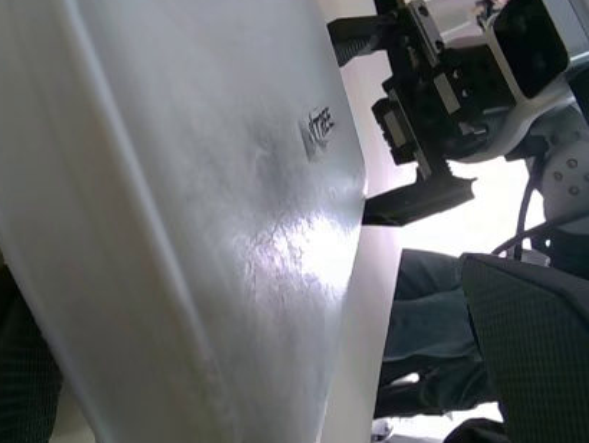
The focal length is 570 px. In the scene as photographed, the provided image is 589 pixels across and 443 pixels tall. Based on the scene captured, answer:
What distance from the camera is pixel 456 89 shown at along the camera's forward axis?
258mm

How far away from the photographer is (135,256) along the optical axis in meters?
0.06

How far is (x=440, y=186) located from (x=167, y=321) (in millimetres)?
195

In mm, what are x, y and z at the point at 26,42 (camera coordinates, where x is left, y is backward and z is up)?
(29, -60, 20)

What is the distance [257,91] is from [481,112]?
174mm

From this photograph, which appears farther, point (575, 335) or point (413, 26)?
point (413, 26)

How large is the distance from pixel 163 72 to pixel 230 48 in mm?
34

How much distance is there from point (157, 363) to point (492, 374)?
0.182 ft

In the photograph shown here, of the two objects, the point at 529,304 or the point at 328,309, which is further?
the point at 328,309

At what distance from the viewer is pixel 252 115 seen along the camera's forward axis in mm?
103

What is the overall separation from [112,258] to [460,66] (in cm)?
22.5

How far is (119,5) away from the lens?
2.54 inches

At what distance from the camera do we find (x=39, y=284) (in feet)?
0.22

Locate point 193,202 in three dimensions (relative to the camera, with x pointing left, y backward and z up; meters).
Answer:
(0.012, -0.067, 0.002)

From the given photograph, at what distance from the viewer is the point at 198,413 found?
0.07m

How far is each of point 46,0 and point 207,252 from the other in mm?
33

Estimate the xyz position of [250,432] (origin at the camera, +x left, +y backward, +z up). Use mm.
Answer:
(6, -71, -27)

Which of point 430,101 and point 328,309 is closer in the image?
point 328,309

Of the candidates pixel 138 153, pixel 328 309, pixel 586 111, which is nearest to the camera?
pixel 138 153

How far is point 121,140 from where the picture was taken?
0.06 meters

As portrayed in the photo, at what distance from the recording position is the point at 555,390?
77mm

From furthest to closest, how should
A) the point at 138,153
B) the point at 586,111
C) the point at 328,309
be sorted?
the point at 586,111
the point at 328,309
the point at 138,153

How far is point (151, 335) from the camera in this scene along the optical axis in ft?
0.22
